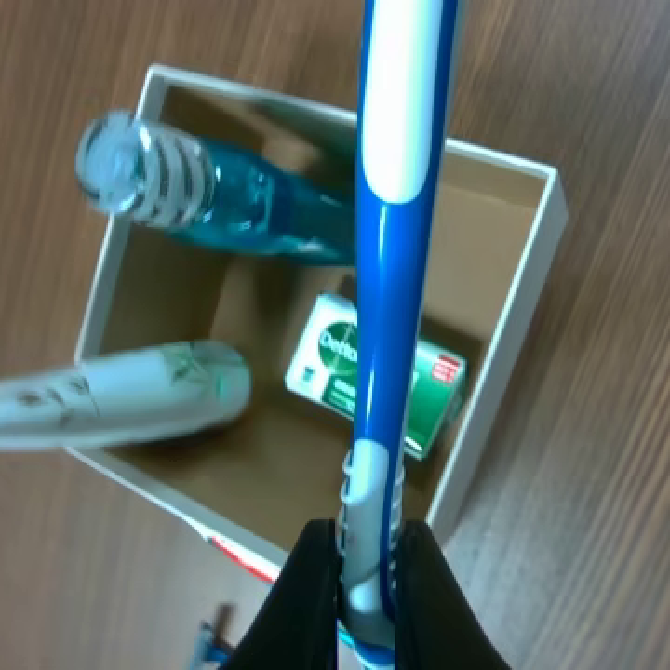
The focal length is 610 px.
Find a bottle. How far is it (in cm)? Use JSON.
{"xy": [192, 187], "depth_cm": 19.9}
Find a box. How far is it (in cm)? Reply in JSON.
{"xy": [246, 477], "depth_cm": 32.6}
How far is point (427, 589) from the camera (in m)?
0.07
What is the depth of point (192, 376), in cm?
29.1
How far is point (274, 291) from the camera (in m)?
0.37
